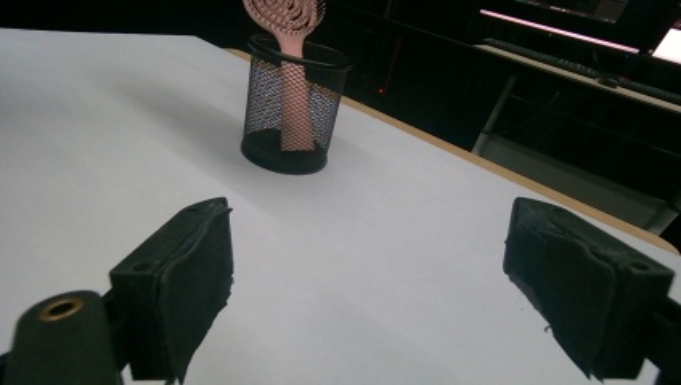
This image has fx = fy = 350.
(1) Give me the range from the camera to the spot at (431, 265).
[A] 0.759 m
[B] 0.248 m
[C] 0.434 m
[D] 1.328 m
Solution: B
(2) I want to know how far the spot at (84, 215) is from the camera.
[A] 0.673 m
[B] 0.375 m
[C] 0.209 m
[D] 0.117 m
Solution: C
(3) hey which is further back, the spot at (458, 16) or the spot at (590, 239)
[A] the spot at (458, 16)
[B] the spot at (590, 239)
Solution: A
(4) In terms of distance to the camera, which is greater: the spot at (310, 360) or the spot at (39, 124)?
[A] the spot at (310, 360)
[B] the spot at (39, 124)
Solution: B
